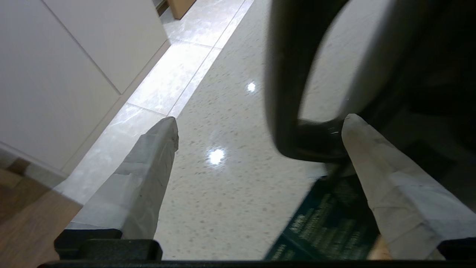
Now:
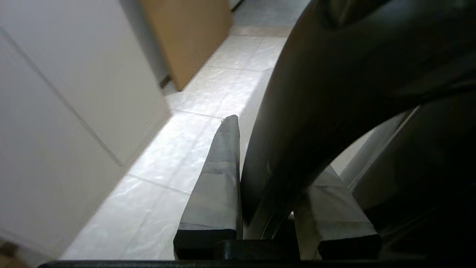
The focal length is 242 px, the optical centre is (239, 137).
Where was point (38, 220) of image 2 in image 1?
[42, 140]
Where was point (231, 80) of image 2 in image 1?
[234, 9]
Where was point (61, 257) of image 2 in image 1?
[69, 177]
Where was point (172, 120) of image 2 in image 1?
[171, 49]
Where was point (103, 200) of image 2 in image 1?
[105, 128]
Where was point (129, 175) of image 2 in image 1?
[129, 104]
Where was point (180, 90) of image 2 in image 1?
[179, 18]
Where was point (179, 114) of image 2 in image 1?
[178, 43]
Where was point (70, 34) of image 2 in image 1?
out of view
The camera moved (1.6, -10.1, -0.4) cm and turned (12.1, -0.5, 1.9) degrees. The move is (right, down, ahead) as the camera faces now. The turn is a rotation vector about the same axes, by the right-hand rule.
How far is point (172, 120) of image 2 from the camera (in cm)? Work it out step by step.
Match in image 1: (171, 49)
Lens distortion: small
Corrected for the turn = (171, 49) rotated by (-12.1, 0.5, -1.9) degrees = (175, 106)
Parallax in y = 106 − 120 = -14 px
Pixels from centre = 106 − 137 = -31 px
Depth = (focal length × move down − pixels from centre × move ahead) ÷ parallax = (242 × (-10.1) − (-31) × (-0.4)) ÷ (-14) = (-2444.2 − 12.4) ÷ (-14) = -2456.6 ÷ (-14) = 175.5 cm
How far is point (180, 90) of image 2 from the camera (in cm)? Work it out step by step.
Match in image 1: (179, 18)
Lens distortion: small
Corrected for the turn = (179, 18) rotated by (-12.1, 0.5, -1.9) degrees = (183, 78)
Parallax in y = 78 − 90 = -12 px
Pixels from centre = 78 − 137 = -59 px
Depth = (focal length × move down − pixels from centre × move ahead) ÷ parallax = (242 × (-10.1) − (-59) × (-0.4)) ÷ (-12) = (-2444.2 − 23.6) ÷ (-12) = -2467.8 ÷ (-12) = 205.7 cm
